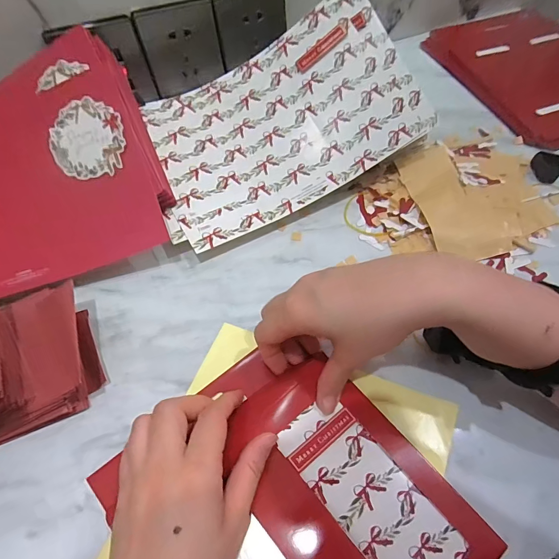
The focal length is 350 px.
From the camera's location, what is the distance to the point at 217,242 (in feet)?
1.16

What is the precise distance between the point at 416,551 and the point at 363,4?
0.50 m

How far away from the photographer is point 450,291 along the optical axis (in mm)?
196

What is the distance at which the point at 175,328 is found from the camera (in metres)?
0.33

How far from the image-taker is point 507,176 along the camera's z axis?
1.302ft

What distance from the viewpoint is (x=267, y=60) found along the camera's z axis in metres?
0.42

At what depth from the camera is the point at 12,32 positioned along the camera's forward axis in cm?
39.7

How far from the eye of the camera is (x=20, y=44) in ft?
1.32

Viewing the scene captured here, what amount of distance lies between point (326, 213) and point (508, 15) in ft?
1.57

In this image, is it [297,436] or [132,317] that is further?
[132,317]

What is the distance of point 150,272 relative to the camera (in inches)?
14.25

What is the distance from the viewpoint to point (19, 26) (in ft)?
1.30

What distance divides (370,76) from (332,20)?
73mm

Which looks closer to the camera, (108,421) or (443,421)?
(443,421)

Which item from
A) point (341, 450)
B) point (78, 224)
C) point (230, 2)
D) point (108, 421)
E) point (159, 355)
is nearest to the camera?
point (341, 450)

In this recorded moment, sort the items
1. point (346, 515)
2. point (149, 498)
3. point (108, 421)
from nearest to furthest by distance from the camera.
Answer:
point (149, 498) → point (346, 515) → point (108, 421)

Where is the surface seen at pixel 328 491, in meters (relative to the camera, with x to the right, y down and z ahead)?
(0.035, 0.152, 0.231)

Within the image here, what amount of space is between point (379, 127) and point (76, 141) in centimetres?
28.5

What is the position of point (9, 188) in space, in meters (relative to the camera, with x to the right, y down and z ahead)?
(-0.240, -0.076, 0.366)

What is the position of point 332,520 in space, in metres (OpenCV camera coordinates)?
(0.036, 0.165, 0.217)

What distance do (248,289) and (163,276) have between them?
0.271ft

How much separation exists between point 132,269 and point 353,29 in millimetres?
332

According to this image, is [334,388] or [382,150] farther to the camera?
[382,150]
